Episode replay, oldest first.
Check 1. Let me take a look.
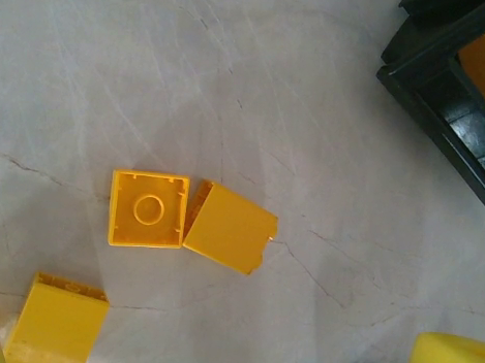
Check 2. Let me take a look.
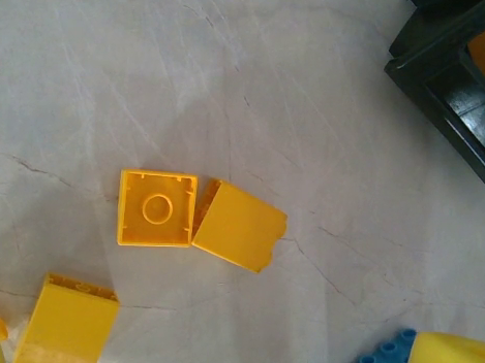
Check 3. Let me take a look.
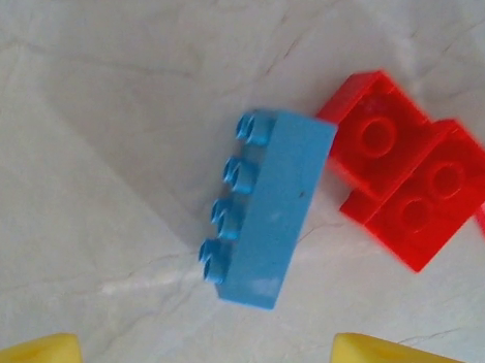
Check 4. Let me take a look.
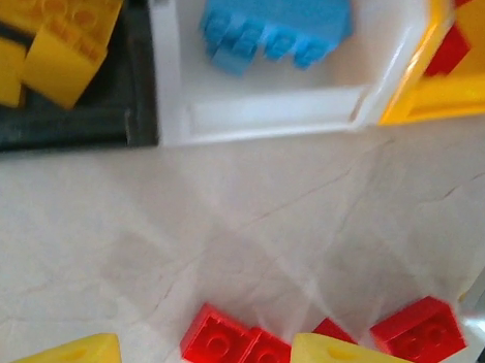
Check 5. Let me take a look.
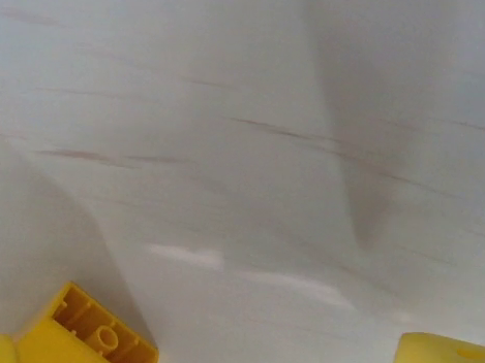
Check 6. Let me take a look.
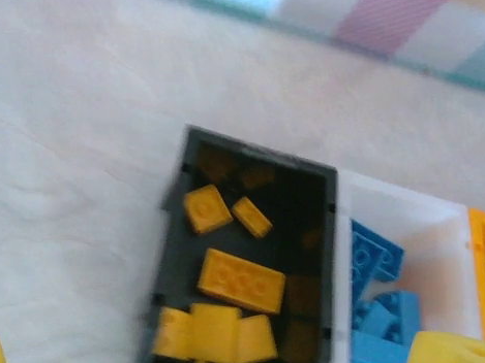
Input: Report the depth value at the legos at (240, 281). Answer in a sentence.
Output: I'd estimate 31.3 centimetres.
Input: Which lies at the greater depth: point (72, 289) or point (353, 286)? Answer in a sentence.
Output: Point (353, 286) is more distant.
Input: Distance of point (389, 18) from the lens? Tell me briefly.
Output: 49.1 centimetres, roughly.
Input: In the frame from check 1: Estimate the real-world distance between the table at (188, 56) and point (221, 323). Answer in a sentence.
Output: The distance is about 13.1 centimetres.
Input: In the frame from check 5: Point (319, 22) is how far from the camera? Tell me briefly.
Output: Roughly 8.0 centimetres.
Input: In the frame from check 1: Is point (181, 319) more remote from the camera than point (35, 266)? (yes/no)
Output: Yes.
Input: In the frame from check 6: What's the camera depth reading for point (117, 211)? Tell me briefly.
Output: About 32.3 centimetres.
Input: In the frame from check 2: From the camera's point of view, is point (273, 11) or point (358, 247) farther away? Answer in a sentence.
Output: Point (358, 247) sits farther back.
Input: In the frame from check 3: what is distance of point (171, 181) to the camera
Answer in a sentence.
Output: Its depth is about 15.0 centimetres.
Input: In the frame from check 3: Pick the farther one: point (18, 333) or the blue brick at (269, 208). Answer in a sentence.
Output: That would be point (18, 333).
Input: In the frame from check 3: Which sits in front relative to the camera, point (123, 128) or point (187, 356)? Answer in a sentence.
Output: That would be point (123, 128).
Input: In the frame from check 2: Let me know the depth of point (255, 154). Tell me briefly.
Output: Maybe 20.0 centimetres.
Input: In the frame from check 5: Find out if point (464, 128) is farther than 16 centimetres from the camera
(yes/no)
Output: No.
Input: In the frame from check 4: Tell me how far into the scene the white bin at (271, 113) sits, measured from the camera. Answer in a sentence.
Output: Its depth is about 21.3 centimetres.
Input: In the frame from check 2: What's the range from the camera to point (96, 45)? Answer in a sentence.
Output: The depth is 16.4 centimetres.
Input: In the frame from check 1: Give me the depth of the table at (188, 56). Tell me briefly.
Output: Roughly 18.2 centimetres.
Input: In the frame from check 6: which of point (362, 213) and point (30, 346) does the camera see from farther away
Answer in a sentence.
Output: It's point (362, 213).
